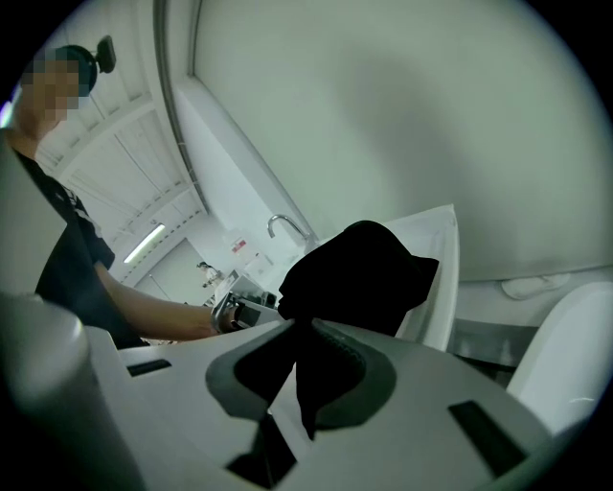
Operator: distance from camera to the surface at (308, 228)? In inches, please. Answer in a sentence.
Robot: The z-distance from the camera to the surface at (308, 228) is 36 in.
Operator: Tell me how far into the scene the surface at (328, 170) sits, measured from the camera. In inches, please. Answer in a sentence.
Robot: The surface at (328, 170) sits 22 in from the camera.
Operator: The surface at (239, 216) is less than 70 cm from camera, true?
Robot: No.
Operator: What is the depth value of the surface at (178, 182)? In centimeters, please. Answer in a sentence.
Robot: The distance between the lens and the surface at (178, 182) is 204 cm.
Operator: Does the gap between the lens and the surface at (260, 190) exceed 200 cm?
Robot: No.
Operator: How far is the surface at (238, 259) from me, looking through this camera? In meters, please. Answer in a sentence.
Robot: From the lens, the surface at (238, 259) is about 1.67 m away.
